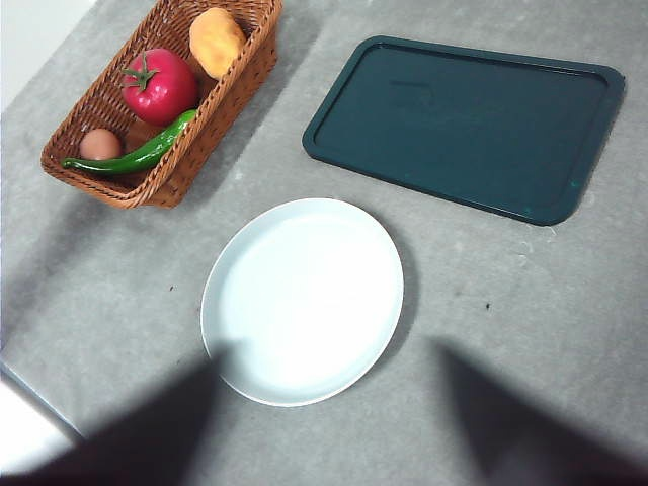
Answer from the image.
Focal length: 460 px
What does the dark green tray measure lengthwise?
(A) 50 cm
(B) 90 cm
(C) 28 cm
(C)
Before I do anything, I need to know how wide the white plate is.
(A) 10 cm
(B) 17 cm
(B)
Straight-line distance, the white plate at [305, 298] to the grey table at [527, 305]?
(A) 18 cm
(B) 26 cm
(A)
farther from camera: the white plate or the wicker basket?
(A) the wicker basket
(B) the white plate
(A)
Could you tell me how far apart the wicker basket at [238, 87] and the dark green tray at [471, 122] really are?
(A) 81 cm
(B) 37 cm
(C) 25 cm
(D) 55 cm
(C)
